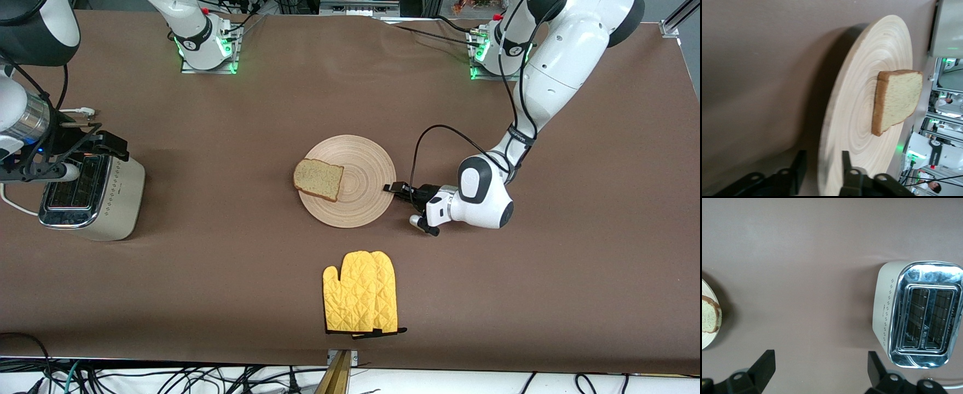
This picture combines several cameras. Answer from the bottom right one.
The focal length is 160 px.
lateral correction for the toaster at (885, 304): Right
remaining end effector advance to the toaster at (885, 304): 22.5 cm
